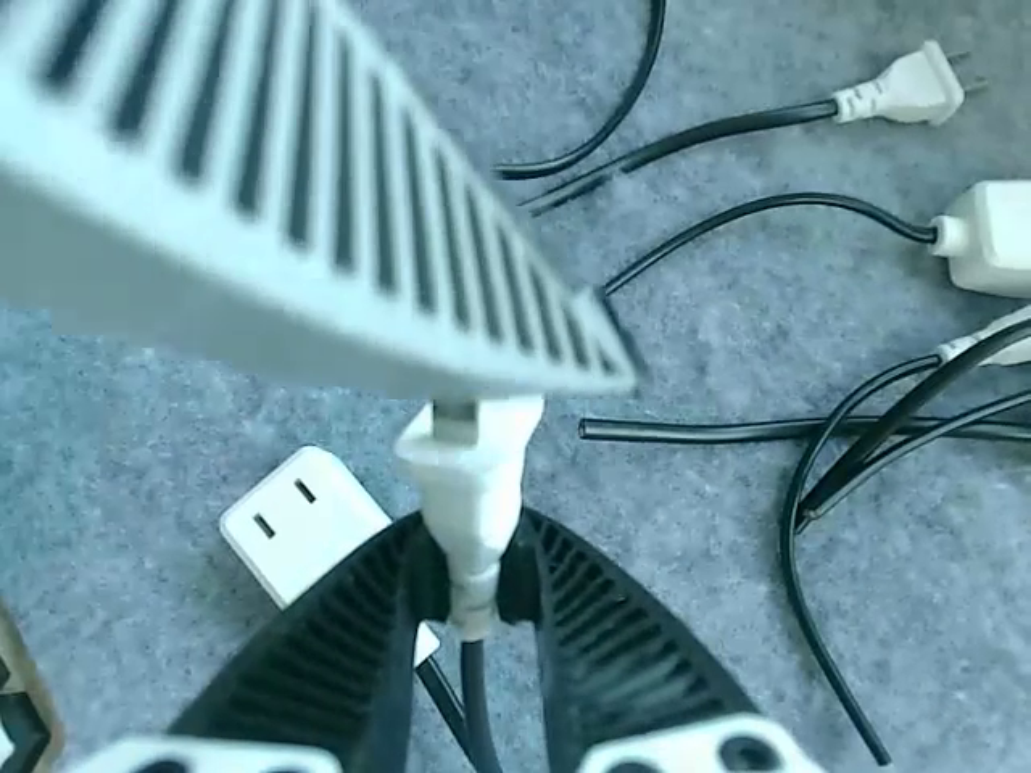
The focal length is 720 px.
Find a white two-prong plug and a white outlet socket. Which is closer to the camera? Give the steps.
White two-prong plug: at (467, 461), depth ≈ 9.6 cm
White outlet socket: at (302, 520), depth ≈ 16.9 cm
Comparison: 9.6 < 16.9
Closer: white two-prong plug
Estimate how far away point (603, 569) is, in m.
0.109
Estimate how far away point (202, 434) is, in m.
0.189
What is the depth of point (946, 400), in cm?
20.7
